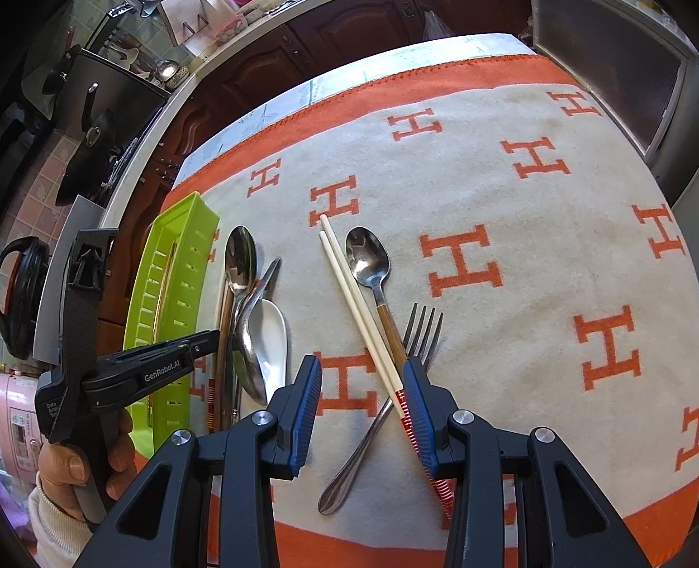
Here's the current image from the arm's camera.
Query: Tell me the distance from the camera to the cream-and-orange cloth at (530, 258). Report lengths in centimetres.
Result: 15 cm
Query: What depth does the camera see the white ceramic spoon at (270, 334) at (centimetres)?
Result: 20 cm
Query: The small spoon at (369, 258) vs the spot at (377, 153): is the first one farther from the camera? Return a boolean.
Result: False
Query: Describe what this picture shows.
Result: A gripper is held over a kitchen table covered with a cream and orange cloth, where spoons, a fork and chopsticks lie near a green basket, while a hand holds another gripper at the left.
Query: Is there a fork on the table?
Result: Yes, there is a fork on the table.
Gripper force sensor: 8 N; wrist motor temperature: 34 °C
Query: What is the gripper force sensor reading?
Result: The gripper force sensor reads 8 N.
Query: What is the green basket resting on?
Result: The green basket is resting on the cloth-covered table.
